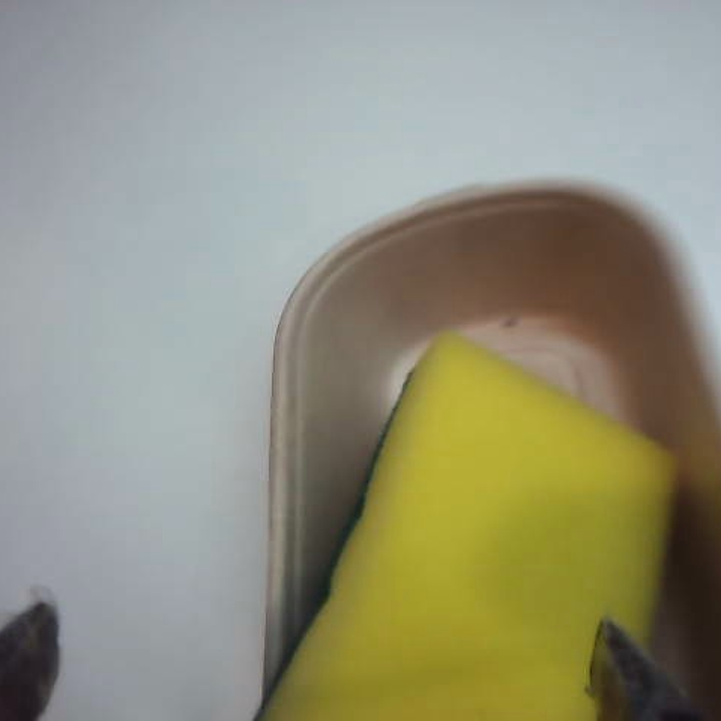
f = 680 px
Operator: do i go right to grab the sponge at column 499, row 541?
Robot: yes
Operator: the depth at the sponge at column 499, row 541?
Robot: roughly 6.0 in
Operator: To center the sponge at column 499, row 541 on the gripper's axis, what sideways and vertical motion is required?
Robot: right 1.3 in, then down 1.3 in
